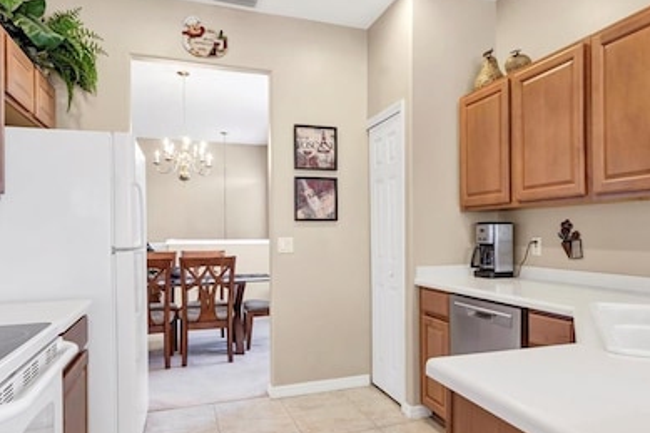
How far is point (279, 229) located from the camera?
11.5 ft

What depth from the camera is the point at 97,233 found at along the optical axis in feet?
7.70

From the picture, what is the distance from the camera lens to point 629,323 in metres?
1.57

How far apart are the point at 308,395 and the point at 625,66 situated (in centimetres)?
283

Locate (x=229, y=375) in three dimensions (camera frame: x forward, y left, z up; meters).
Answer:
(4.01, 0.79, -1.35)

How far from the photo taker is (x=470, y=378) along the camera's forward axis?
89cm

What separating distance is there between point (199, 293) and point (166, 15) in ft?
7.78

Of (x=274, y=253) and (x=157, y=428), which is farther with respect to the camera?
(x=274, y=253)

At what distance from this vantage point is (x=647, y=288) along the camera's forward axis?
7.04ft

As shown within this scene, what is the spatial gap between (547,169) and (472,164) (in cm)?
63

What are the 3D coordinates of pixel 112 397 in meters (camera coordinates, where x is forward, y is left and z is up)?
(2.33, 1.02, -0.88)

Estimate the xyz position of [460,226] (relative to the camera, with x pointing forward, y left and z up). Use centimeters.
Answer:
(313, -93, -7)

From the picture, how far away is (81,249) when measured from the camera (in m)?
2.33

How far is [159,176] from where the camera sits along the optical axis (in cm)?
790

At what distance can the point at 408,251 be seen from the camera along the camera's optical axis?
119 inches

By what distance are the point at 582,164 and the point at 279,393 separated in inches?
98.8

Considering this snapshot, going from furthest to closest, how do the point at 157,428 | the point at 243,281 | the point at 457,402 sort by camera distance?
the point at 243,281 → the point at 157,428 → the point at 457,402

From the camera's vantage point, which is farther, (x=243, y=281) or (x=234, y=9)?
(x=243, y=281)

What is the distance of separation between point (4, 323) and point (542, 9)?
3.22 meters

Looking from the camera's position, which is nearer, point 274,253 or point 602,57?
point 602,57

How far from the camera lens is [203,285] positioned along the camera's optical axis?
4.48m

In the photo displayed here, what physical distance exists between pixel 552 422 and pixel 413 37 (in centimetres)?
283

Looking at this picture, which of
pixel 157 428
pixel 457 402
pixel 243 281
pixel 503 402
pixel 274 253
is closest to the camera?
pixel 503 402
